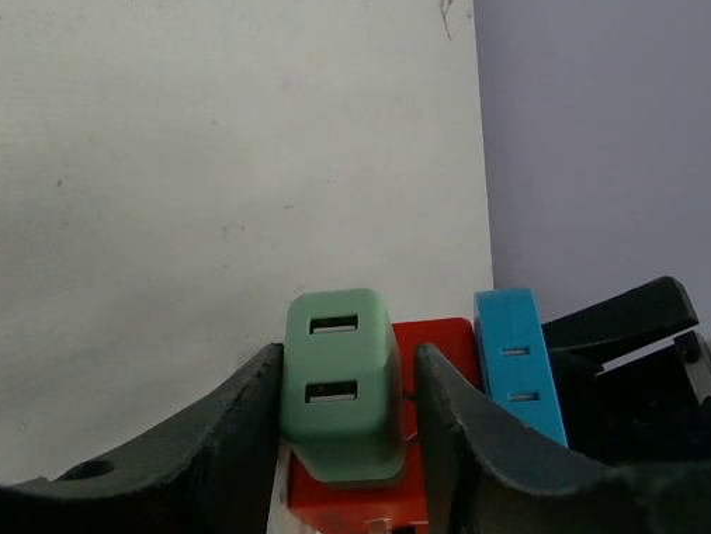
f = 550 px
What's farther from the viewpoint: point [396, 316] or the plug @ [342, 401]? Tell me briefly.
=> It's point [396, 316].
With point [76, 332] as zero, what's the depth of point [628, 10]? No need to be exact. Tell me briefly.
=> My estimate is 367 millimeters.
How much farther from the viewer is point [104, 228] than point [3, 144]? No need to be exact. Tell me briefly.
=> Around 39 millimeters, I think.
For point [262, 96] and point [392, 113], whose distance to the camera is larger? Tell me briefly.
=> Point [392, 113] lies farther out.
